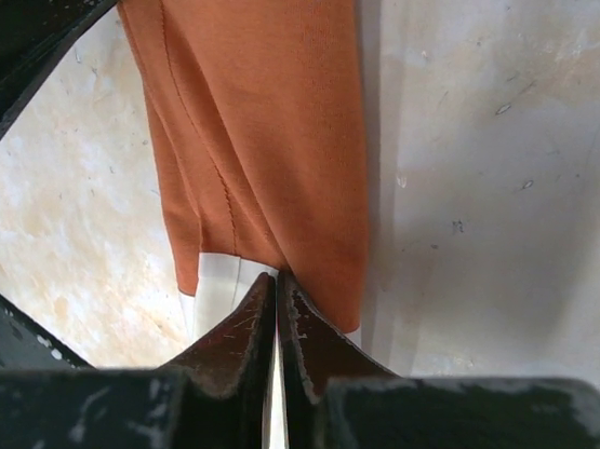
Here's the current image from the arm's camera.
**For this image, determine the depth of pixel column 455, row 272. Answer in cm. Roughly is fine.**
Close to 12 cm.

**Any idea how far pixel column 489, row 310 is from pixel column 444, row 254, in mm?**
~17 mm

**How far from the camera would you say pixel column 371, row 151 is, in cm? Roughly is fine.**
The depth is 12 cm.

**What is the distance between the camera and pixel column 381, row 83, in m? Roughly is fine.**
I'd estimate 0.11 m.

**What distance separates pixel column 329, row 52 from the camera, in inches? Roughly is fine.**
5 in from the camera.

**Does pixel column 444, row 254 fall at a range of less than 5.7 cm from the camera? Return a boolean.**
False

